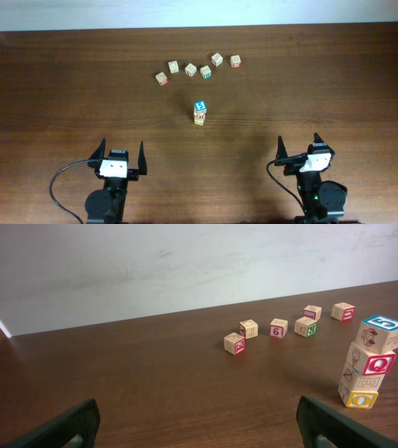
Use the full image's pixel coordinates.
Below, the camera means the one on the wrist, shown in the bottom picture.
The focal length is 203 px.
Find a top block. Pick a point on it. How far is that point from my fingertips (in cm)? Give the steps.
Where the fingertips would meet: at (197, 408), depth ≈ 9.5 cm
Top block: at (378, 333), depth ≈ 21.8 cm
Forward = object depth - fingertip depth = 21.8 - 9.5 = 12.3 cm
Right of the fingertips ≈ 19.7 cm
Down from the fingertips ≈ -3.7 cm
Total distance = √(forward² + right² + down²) = √(12.3² + 19.7² + (-3.7)²) = 23.5 cm
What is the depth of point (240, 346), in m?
0.40
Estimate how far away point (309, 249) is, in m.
0.57
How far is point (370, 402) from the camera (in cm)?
26.2
